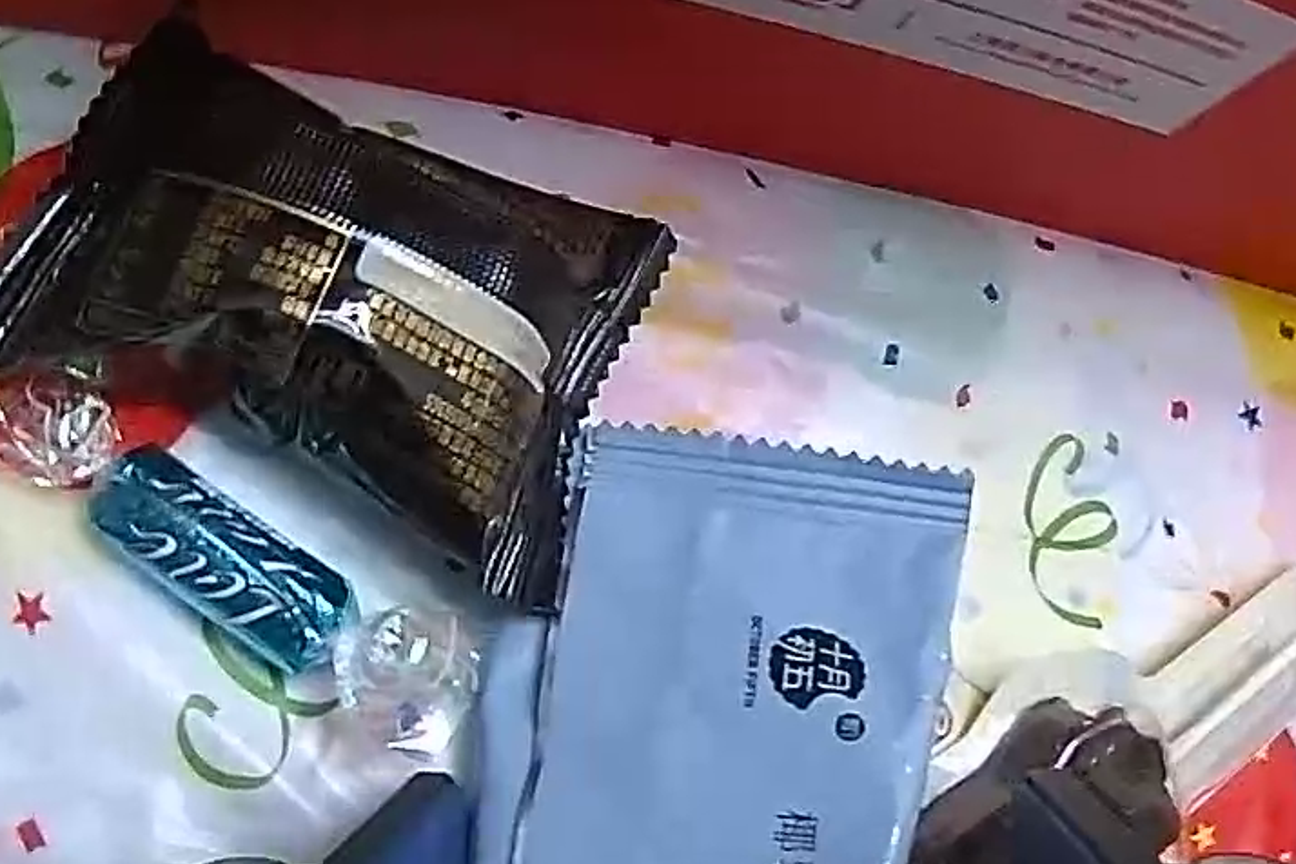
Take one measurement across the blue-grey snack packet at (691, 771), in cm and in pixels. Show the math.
Real size ≈ 5.3 cm
Edge pixels: (473, 758), (926, 786)
Size in the image = √((926 - 473)² + (786 - 758)²) = 454 px
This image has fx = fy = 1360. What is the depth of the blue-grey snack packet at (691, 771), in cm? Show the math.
Distance from the camera = focal length × real size / size in the image = 1360 × 5.3 / 454 = 15.9 cm
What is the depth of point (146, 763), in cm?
15.3
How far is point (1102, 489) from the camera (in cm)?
21.7
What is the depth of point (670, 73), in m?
0.18
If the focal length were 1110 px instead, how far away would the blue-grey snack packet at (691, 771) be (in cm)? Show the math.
Distance from the camera = focal length × real size / size in the image = 1110 × 5.3 / 454 = 13.0 cm
